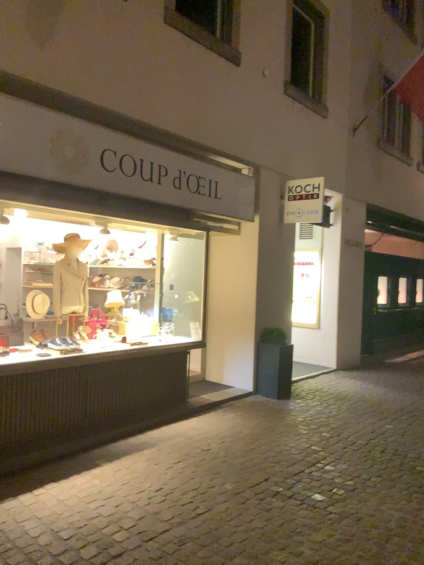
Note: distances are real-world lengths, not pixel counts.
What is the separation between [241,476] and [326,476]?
702 millimetres

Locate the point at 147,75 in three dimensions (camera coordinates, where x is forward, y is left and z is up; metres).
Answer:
(4.67, 0.63, 2.01)

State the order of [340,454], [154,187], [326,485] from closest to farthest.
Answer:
[326,485], [340,454], [154,187]

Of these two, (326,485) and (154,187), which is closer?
(326,485)

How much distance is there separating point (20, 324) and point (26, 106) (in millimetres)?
2174

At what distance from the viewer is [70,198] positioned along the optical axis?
4.28m

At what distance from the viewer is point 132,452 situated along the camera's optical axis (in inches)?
164

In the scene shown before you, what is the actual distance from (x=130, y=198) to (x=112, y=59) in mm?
1296

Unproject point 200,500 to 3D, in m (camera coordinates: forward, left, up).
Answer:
(3.37, 0.07, -1.62)

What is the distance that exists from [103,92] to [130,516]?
3.56 metres

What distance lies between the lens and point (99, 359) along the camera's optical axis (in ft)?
15.2

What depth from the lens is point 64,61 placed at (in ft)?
13.2

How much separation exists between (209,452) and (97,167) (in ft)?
9.22

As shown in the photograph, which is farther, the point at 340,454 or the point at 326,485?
the point at 340,454

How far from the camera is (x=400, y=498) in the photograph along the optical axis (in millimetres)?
3422

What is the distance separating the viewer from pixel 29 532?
291 centimetres

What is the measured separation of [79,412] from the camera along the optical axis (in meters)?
4.64

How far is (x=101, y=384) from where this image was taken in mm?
4762

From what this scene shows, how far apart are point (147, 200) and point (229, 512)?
303 centimetres

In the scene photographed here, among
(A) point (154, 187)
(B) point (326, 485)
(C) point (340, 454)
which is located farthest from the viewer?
(A) point (154, 187)

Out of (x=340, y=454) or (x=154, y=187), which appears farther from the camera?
(x=154, y=187)

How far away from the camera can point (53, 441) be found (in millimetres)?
4195

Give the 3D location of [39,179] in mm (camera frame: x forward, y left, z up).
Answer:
(3949, 1443, 822)
